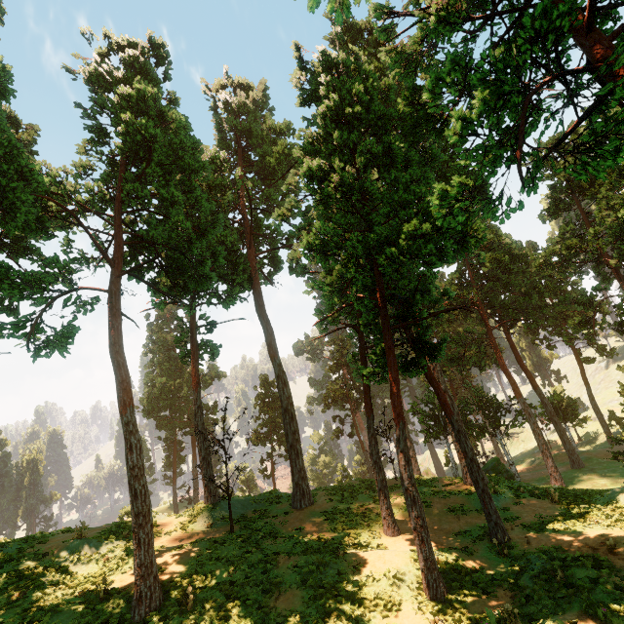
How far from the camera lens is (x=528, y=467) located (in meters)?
41.1

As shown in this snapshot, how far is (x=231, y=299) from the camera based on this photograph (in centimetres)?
2291

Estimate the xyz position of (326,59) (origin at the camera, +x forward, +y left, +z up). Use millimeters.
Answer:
(14203, -644, 11473)

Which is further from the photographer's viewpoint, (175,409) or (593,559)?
(175,409)

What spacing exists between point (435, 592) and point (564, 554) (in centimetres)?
525

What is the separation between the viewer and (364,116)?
12516mm

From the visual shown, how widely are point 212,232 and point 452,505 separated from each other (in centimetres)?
2181

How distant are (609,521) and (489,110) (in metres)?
17.9

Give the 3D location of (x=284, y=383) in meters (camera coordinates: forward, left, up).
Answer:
(23.34, 2.08, -5.36)

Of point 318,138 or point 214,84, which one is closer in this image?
point 318,138

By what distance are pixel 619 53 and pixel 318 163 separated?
25.1ft

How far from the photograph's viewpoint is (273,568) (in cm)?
1384

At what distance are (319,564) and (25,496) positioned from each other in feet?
328

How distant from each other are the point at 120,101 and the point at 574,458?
51389mm

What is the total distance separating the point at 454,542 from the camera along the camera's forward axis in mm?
15422

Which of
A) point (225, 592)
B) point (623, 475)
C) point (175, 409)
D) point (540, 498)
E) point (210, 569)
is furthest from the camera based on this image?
point (175, 409)

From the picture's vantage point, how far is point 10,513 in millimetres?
77188

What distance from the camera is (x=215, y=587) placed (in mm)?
12953

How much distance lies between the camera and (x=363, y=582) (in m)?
12.6

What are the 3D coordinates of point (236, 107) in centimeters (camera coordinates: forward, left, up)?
(2922, 708, 1913)

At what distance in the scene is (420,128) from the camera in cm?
1341

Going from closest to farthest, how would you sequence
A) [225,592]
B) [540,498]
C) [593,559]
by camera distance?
[593,559] < [225,592] < [540,498]

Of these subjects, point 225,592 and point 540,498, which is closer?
point 225,592
